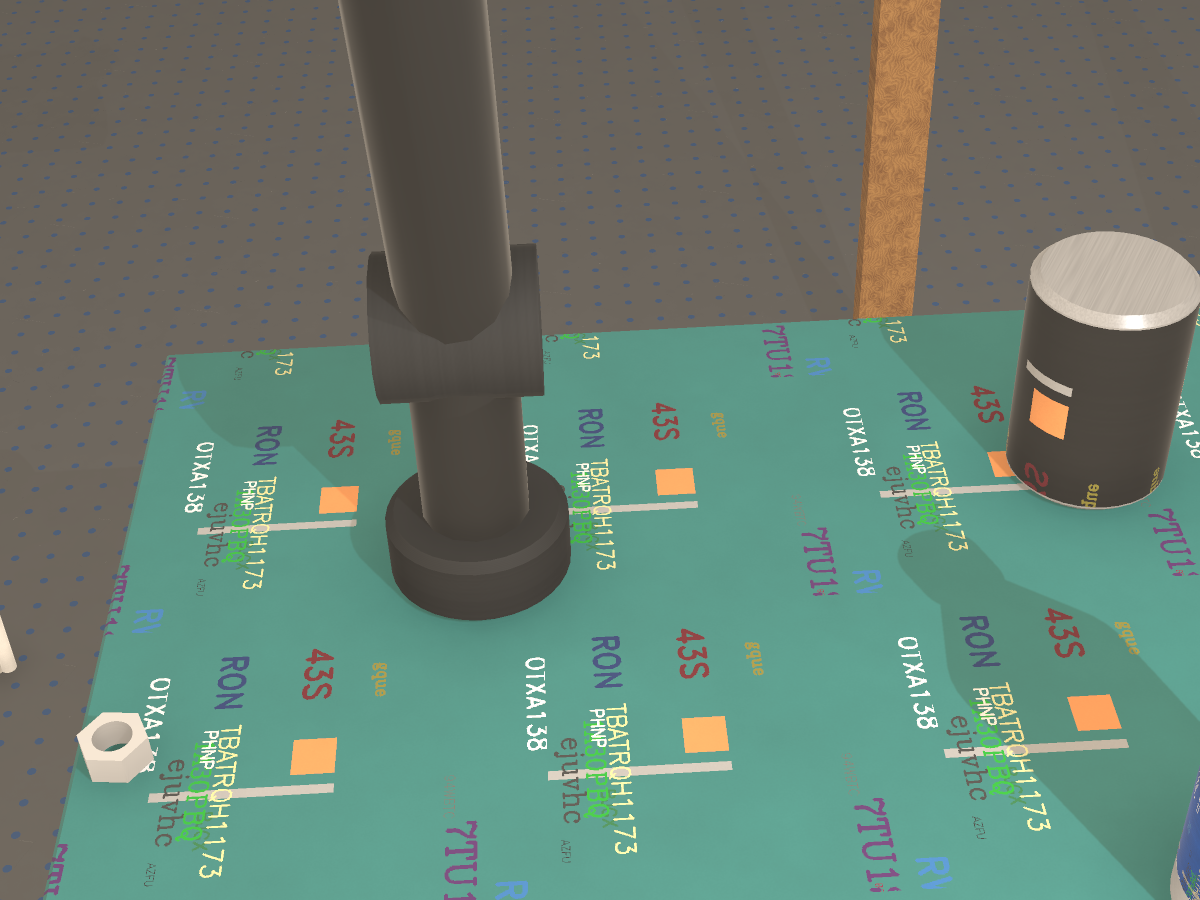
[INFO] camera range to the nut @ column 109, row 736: 76.0 centimetres
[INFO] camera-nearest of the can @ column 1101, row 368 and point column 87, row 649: the can @ column 1101, row 368
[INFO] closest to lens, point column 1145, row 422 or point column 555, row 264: point column 1145, row 422
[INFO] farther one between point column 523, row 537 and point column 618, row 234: point column 618, row 234
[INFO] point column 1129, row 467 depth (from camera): 83.6 centimetres
